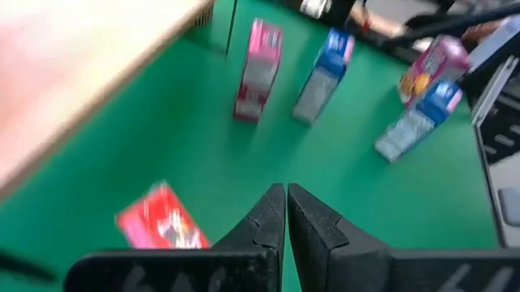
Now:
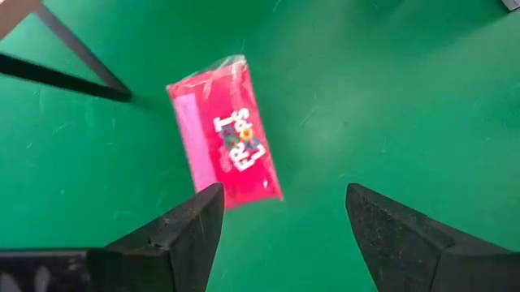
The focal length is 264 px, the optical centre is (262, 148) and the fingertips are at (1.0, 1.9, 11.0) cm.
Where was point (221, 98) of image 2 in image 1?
[157, 210]
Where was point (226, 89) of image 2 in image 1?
[159, 204]
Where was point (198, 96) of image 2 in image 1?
[141, 214]
